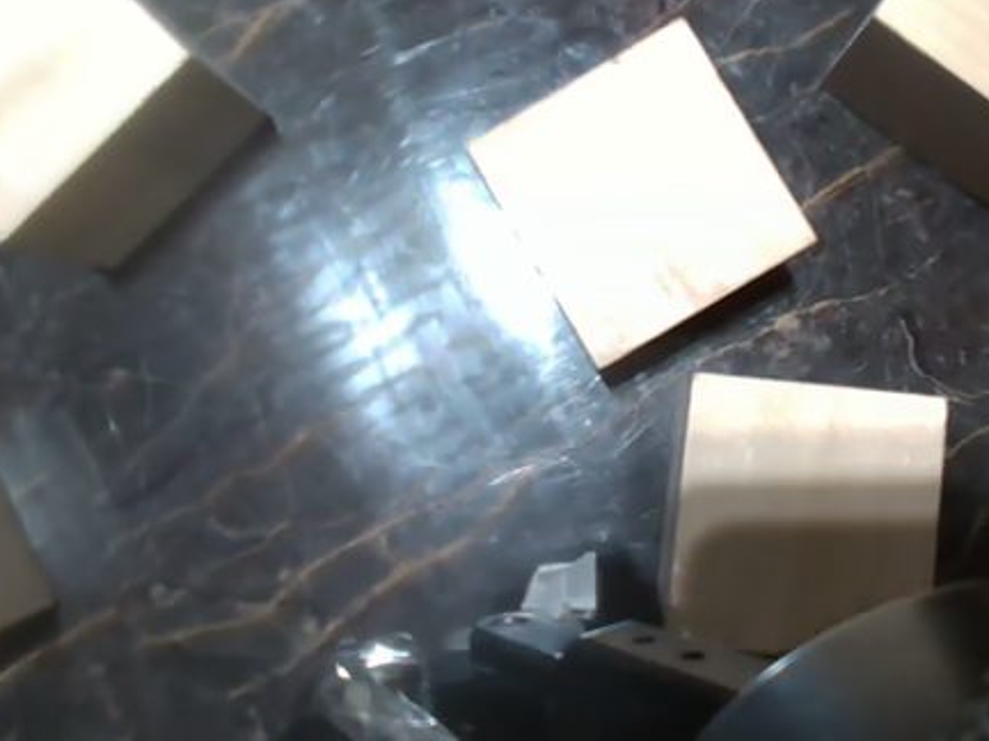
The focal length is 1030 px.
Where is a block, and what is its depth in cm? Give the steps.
Pixel: (628, 170)
Edges: (575, 82), (708, 304)
Span in the image = √((708 − 575)² + (304 − 82)²) = 259 px
Real span ≈ 5.9 cm
Distance = focal length × real span ÷ span in the image = 1030 × 5.9 ÷ 259 = 23.5 cm
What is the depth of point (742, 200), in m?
0.24
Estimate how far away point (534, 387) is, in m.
0.29
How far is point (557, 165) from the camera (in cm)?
23.7
